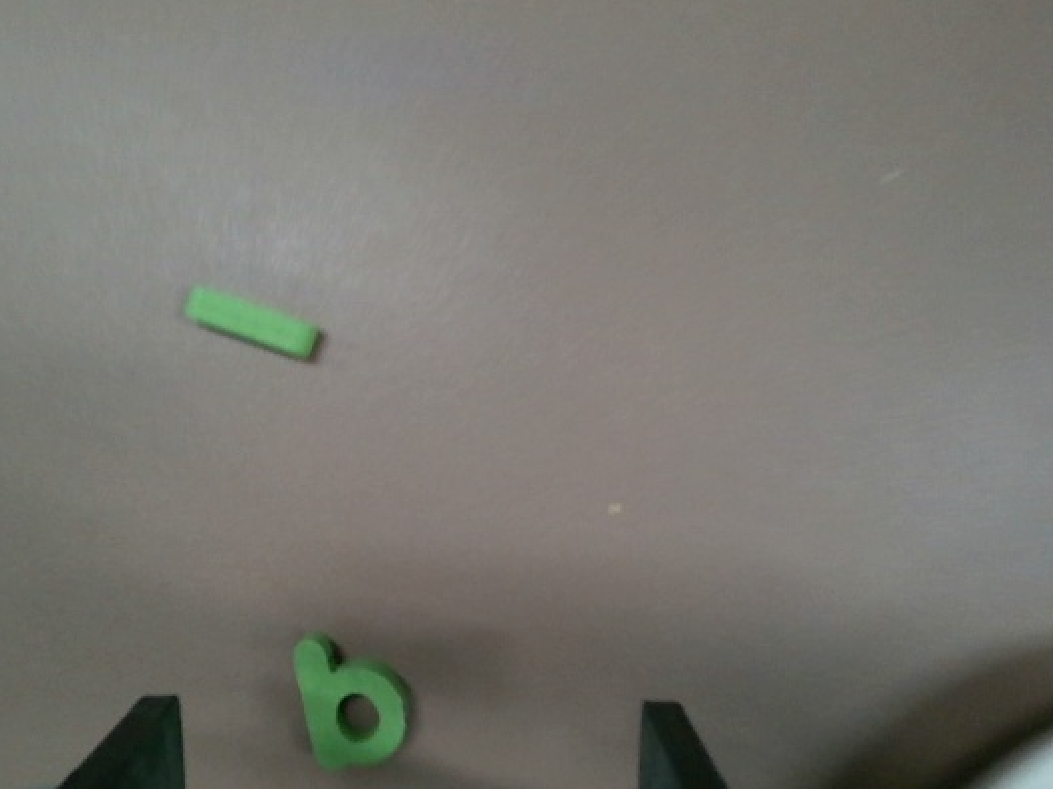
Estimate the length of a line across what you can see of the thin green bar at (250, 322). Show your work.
Physical size ≈ 3.3 cm
Opposite edges: (187, 300), (314, 345)
Size in pixels = sqrt((314 - 187)^2 + (345 - 300)^2) = 135 px
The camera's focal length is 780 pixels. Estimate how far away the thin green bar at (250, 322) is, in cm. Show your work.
Distance = focal length * physical size / size in pixels = 780 * 3.3 / 135 = 19.1 cm
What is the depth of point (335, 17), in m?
0.193
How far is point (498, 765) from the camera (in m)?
0.195
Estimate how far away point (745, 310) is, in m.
0.191
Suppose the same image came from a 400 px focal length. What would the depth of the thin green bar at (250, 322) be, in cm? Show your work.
Distance = focal length * physical size / size in pixels = 400 * 3.3 / 135 = 9.8 cm
